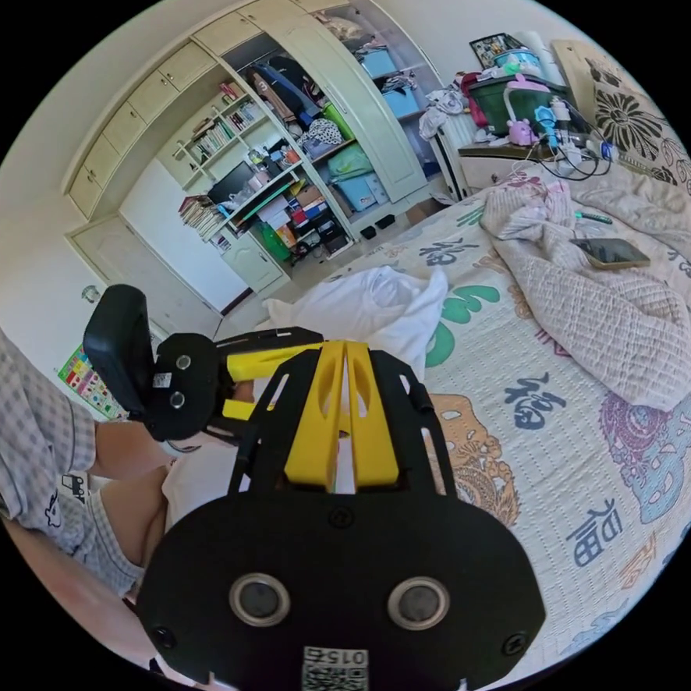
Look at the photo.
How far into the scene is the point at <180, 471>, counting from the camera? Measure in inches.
13.6 in
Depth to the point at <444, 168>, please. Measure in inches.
37.6 in
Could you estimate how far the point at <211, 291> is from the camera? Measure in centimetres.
227.0 cm
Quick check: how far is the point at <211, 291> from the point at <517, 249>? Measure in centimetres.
278.3 cm
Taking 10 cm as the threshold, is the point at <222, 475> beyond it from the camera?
yes
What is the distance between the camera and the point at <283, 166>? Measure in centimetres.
131.7 cm
